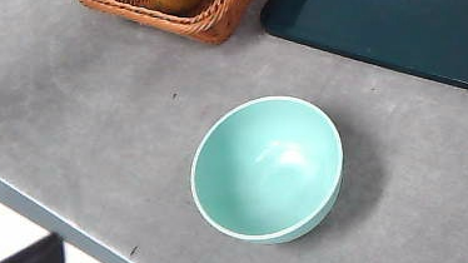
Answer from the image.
To line up with the plate at (423, 3), the gripper must shift right.
In the pointing direction, the distance still to close between the jaws and the plate at (423, 3) is forty-two centimetres.
The mint-teal bowl at (267, 169) sits forty-eight centimetres from the camera.
